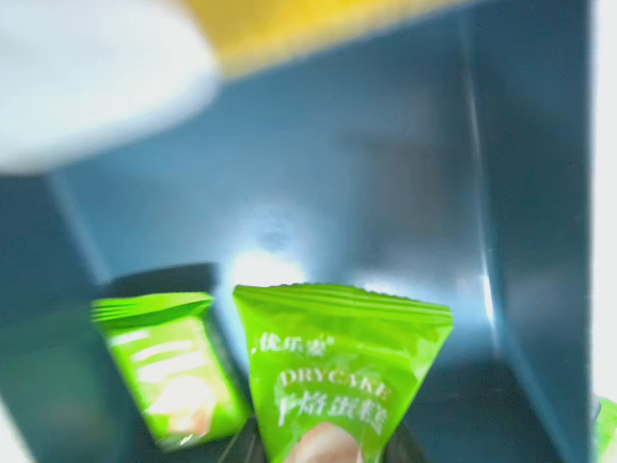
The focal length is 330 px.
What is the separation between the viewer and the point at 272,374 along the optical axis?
0.245 ft

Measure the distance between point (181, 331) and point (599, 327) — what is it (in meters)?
0.25

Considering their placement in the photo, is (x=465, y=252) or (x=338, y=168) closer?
(x=338, y=168)

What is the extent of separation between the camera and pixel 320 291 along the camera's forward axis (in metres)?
0.08

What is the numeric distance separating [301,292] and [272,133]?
90mm

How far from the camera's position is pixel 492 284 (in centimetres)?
17.7

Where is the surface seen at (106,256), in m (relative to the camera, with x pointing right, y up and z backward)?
(-0.098, -0.011, -0.166)

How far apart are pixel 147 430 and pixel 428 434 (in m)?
0.14

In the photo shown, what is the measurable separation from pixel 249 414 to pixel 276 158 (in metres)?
0.12

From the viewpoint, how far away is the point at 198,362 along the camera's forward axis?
0.16 metres

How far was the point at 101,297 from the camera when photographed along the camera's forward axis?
0.17 metres

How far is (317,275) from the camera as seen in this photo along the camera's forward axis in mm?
167

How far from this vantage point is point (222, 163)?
5.98 inches

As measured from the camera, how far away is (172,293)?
0.16 metres

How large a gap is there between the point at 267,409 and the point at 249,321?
1.9cm

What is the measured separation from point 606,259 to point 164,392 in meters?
0.27

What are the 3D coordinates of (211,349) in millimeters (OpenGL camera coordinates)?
(-46, -52, -161)

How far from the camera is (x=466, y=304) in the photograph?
181mm

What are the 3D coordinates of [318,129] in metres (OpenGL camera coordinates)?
(0.005, 0.043, -0.148)
